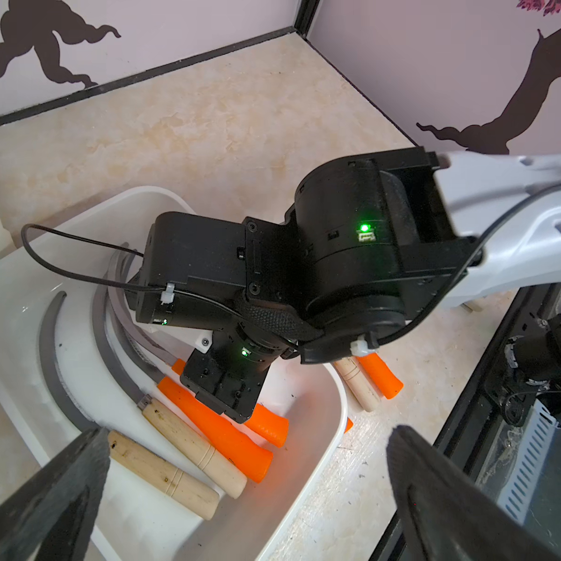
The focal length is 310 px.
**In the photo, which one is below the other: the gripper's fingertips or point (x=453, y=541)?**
Point (x=453, y=541)

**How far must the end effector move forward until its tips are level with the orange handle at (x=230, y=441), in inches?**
Roughly 6.2 in

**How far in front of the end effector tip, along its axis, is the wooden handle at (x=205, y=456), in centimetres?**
Roughly 14.4 cm

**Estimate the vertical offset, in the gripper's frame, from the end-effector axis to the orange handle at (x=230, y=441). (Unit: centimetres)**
Down: 21.6 cm

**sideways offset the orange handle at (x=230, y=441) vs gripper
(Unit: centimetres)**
Left: 1.5 cm

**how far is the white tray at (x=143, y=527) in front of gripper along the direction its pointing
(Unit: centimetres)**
Roughly 10.2 cm

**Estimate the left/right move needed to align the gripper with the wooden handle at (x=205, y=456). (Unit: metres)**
Left: 0.040 m

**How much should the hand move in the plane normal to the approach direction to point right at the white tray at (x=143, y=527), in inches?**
Left: 3.8 in, down: 10.1 in

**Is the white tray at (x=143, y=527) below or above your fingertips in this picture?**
Below

